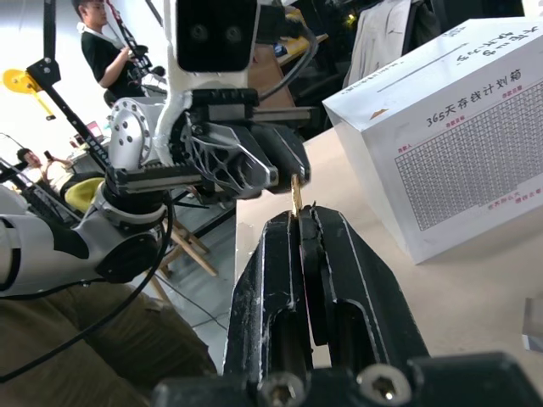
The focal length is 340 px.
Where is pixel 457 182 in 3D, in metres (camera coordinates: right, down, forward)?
(0.157, -0.016, 0.274)

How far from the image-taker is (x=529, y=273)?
26.8cm

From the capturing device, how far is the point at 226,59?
0.557 ft

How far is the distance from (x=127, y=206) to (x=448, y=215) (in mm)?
295

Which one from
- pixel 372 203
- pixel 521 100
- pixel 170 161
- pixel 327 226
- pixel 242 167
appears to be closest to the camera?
pixel 327 226

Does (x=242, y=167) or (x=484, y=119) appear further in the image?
(x=484, y=119)

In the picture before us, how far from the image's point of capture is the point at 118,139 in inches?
10.92

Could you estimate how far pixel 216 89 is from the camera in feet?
0.555

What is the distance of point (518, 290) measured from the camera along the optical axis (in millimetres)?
259

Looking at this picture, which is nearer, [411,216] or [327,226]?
[327,226]

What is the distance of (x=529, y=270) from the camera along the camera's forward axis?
0.885 ft

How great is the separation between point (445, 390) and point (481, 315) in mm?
262

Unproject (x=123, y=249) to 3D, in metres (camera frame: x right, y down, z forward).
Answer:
(-0.147, 0.049, 0.342)

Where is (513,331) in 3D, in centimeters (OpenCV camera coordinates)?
(17.4, 9.1, 23.4)

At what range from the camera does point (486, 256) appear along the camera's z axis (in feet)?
0.967

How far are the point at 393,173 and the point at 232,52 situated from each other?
16.4cm

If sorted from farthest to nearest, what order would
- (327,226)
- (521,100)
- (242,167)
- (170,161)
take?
1. (521,100)
2. (170,161)
3. (242,167)
4. (327,226)

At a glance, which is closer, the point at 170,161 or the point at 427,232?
the point at 170,161

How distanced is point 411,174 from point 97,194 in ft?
0.957

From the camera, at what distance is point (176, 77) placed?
16.9cm

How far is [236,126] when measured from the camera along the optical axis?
154mm

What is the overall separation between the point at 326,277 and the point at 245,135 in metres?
0.092

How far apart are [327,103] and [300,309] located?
31.6 centimetres
